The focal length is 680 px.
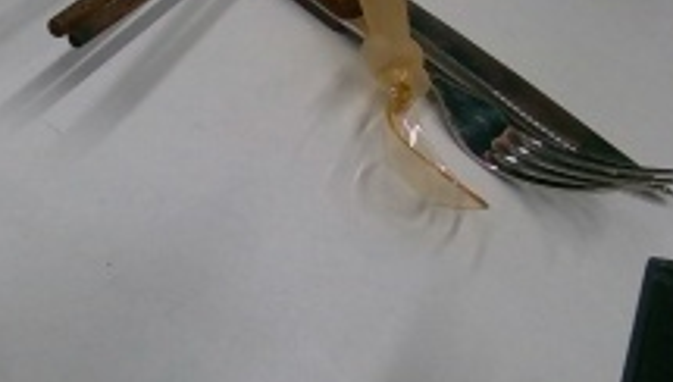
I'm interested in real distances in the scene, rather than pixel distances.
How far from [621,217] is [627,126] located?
4.1 centimetres

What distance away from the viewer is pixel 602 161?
7.79 inches

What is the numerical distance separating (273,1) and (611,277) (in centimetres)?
13.2

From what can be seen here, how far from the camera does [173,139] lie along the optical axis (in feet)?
0.574

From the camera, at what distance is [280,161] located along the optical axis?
0.178 metres

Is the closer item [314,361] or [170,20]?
[314,361]

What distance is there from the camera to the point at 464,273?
0.167 meters

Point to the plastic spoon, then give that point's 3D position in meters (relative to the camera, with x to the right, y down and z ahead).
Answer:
[389, 32], at (0.014, -0.044, 0.199)

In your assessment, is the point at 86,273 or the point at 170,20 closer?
the point at 86,273

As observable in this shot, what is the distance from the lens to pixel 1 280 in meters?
0.135

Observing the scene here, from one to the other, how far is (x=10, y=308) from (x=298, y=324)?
61 mm

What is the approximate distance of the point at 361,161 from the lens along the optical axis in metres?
0.185

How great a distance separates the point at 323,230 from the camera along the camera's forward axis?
0.543 ft

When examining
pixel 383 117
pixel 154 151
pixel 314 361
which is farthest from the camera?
pixel 383 117

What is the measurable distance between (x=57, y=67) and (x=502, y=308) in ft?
0.437

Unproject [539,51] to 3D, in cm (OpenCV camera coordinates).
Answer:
(6.6, -4.6, 24.1)

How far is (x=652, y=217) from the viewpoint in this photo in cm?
19.5

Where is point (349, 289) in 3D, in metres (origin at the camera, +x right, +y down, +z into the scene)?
(0.002, 0.022, 0.155)
